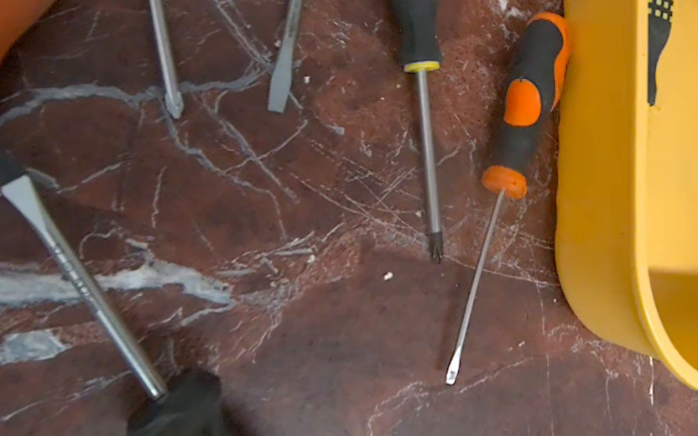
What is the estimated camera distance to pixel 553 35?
226mm

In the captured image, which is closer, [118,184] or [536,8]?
[118,184]

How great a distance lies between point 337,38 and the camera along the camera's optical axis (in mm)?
220

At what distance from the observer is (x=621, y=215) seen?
195 millimetres

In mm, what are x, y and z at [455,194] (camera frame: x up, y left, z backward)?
(10, -45, -237)

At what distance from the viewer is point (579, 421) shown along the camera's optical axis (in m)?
0.256

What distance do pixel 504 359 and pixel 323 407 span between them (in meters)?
0.077

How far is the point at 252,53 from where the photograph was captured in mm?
211

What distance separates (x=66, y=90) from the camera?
0.194m

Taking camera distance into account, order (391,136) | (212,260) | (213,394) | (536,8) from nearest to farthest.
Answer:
1. (213,394)
2. (212,260)
3. (391,136)
4. (536,8)

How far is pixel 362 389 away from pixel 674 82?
0.222m

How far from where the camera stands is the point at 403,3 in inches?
8.44

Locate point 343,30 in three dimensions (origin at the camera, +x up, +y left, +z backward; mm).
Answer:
(69, 2, -221)

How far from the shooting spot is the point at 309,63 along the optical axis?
0.217 meters

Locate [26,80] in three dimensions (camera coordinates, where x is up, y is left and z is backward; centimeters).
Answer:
(4.1, 9.2, -19.0)

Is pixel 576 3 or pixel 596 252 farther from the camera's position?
pixel 576 3

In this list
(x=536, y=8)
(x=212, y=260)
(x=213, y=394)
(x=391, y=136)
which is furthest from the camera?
(x=536, y=8)

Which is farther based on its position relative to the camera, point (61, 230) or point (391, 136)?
point (391, 136)

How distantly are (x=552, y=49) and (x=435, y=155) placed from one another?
6.7 centimetres

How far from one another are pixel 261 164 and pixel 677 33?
0.785ft

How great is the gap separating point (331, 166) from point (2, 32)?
0.102 metres

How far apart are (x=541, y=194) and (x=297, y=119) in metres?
0.115

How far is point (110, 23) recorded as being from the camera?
19.7cm
